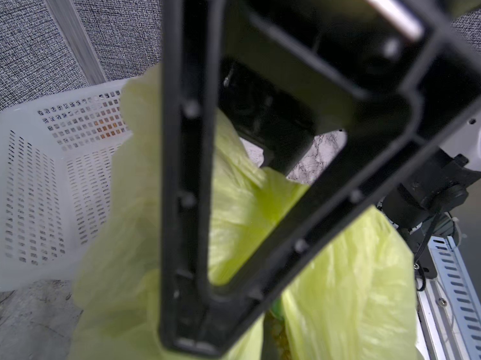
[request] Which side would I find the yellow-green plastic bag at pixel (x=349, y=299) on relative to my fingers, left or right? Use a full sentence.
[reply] Relative to the end effector, the yellow-green plastic bag at pixel (x=349, y=299) falls on the right.
